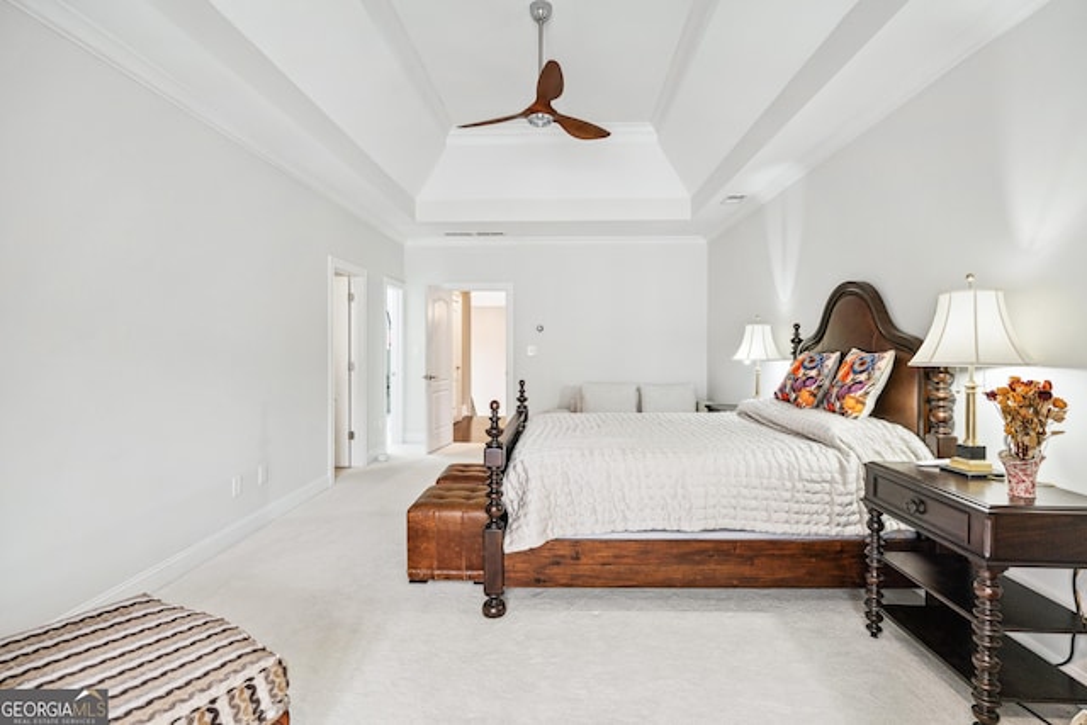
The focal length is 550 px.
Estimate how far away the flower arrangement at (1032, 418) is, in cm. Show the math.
Endpoints: (1021, 377), (1021, 459)
Real span ≈ 26.4 cm
Apparent span = 459 - 377 = 82 px
Depth = focal length * real span / apparent span = 550 * 26.4 / 82 = 177.1 cm
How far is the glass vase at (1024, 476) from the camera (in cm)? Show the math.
Endpoints: (1012, 454), (1012, 500)
Real span ≈ 15.1 cm
Apparent span = 500 - 454 = 46 px
Depth = focal length * real span / apparent span = 550 * 15.1 / 46 = 180.5 cm
